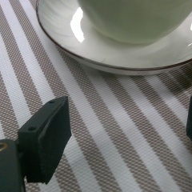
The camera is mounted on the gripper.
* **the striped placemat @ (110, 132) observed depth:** 0.134 meters
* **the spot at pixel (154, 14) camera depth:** 0.116 meters
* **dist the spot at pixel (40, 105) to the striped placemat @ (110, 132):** 0.063 meters
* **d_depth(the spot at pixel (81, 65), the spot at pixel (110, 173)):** 0.052 meters
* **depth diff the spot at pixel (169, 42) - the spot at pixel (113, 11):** 0.060 meters
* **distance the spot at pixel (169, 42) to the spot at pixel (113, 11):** 0.091 meters
